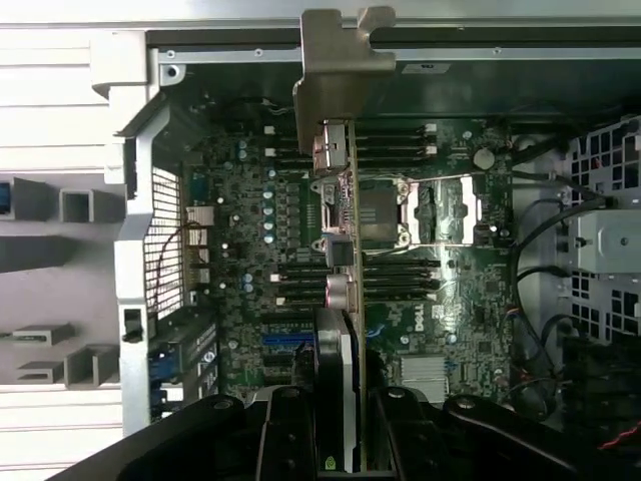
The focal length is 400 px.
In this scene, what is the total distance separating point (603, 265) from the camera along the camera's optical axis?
0.982 feet

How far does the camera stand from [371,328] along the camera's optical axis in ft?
1.238

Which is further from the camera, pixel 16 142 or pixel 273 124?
pixel 16 142

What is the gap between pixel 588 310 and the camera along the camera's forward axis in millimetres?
365

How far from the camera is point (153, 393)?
25.9cm

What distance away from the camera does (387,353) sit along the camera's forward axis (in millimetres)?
379

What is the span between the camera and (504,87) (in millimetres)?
288

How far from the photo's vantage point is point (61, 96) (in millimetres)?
386

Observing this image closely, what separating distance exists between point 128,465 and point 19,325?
0.408 m

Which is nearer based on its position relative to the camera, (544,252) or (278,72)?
(278,72)

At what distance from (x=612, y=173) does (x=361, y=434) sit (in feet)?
1.105

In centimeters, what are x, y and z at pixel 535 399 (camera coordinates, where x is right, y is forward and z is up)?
(20.9, 37.9, -15.0)

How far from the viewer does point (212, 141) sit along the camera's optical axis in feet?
1.216

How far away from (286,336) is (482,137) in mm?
265

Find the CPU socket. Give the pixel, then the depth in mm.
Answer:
(387,216), 373 mm

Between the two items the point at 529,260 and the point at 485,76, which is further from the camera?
the point at 529,260

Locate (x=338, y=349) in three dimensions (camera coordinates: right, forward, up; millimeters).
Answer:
(6, 127, -34)

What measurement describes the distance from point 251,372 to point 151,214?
0.663 feet

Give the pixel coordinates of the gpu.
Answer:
[343,230]
